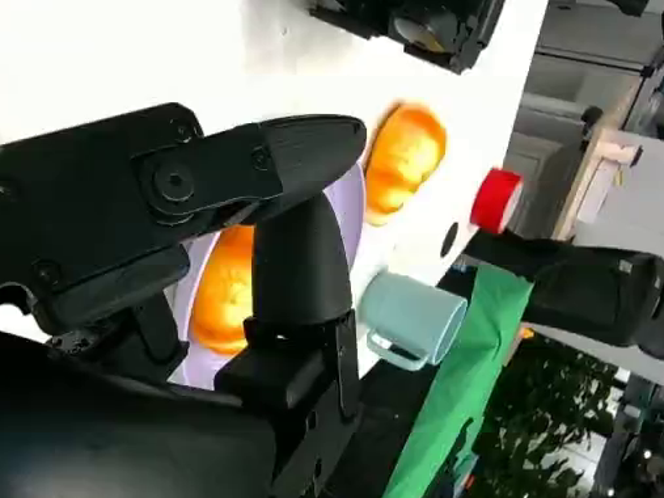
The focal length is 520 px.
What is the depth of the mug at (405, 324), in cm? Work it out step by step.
Actual span ≈ 9.2 cm
Edges: (390, 362), (422, 283)
Span in the image = √((422 - 390)² + (362 - 283)²) = 85 px
Distance = focal length · actual span / span in the image = 520 · 9.2 / 85 = 56.3 cm
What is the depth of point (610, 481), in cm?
455.3
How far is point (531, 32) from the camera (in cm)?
66.3
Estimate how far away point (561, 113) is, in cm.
177.4
